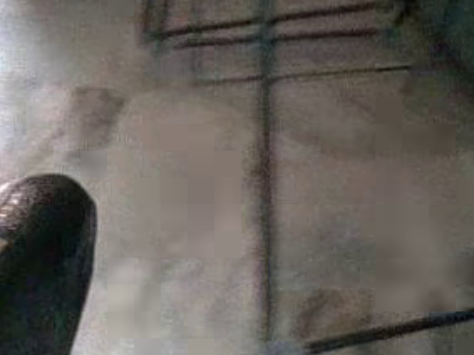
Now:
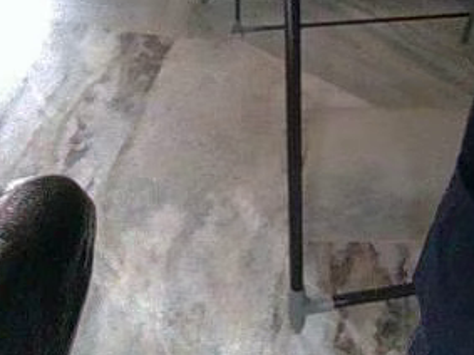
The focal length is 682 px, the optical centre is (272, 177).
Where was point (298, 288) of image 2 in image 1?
[268, 338]
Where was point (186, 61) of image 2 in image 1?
[144, 114]
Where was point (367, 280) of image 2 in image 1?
[336, 326]
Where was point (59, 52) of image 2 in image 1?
[11, 107]
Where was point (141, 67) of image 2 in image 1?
[97, 121]
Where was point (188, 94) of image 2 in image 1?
[146, 147]
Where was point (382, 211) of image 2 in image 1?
[344, 259]
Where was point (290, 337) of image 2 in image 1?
out of view
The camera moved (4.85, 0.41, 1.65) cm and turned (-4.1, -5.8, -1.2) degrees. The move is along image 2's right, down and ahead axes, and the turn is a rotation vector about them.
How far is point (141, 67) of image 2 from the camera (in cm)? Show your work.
In image 1: (97, 121)
Lens distortion: small
Without the rotation = (97, 121) rotated by (4.1, 5.8, 1.2) degrees = (170, 70)
Parallax in x = 170 - 141 = 29 px
Pixels from centre = 170 - 272 = -102 px
Depth = (focal length · move right - pixels from centre · move ahead) / parallax = (682 · 4.85 - (-102) · 1.65) / 29 = (3307.7 - (-168.3)) / 29 = 3476 / 29 = 119.9 cm
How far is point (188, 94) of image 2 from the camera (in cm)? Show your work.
In image 1: (146, 147)
Lens distortion: small
Without the rotation = (146, 147) rotated by (4.1, 5.8, 1.2) degrees = (217, 97)
Parallax in x = 217 - 188 = 29 px
Pixels from centre = 217 - 272 = -55 px
Depth = (focal length · move right - pixels from centre · move ahead) / parallax = (682 · 4.85 - (-55) · 1.65) / 29 = (3307.7 - (-90.75)) / 29 = 3398.45 / 29 = 117.2 cm
